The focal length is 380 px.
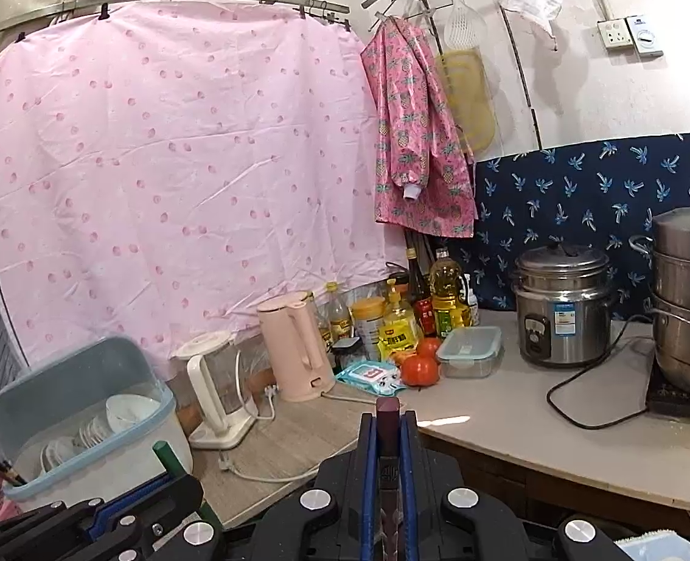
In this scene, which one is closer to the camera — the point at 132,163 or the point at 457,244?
the point at 132,163

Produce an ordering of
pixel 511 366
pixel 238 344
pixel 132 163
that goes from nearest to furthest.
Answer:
pixel 132 163, pixel 511 366, pixel 238 344

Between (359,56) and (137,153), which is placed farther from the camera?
(359,56)

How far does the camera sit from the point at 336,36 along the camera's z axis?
1118 mm

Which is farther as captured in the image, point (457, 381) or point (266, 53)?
point (266, 53)

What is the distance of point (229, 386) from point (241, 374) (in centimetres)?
4.9

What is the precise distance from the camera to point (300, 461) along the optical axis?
0.647 meters

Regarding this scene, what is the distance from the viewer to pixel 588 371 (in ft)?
2.354

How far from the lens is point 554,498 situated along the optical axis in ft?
1.918

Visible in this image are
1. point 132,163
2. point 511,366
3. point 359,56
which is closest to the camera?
point 132,163

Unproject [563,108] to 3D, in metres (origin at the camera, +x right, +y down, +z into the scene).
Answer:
(0.623, -0.546, 0.910)

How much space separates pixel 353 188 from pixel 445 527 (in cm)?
117.6

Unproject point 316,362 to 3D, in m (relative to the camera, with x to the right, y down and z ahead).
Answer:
(-0.065, 0.183, 0.832)

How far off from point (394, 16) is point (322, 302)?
1.008 m

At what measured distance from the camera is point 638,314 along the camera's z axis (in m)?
0.834

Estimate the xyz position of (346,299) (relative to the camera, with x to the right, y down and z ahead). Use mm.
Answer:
(5, 59, 1160)

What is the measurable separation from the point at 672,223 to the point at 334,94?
1.014 metres

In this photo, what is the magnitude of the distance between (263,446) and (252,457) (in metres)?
0.040

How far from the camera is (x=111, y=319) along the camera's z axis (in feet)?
2.365

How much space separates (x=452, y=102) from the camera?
117.3 centimetres

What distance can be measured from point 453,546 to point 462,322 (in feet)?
3.421

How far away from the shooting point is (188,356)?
751 millimetres

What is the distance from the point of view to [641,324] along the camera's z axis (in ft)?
2.763
